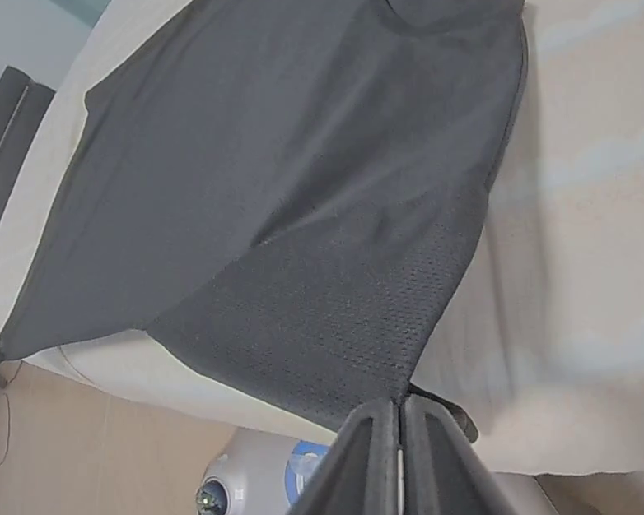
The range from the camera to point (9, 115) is 1.966 meters.
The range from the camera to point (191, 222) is 0.313 meters.
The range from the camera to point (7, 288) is 0.666 meters.
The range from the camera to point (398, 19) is 0.232 meters.
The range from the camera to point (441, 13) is 0.218 meters.
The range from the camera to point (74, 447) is 1.311 meters.
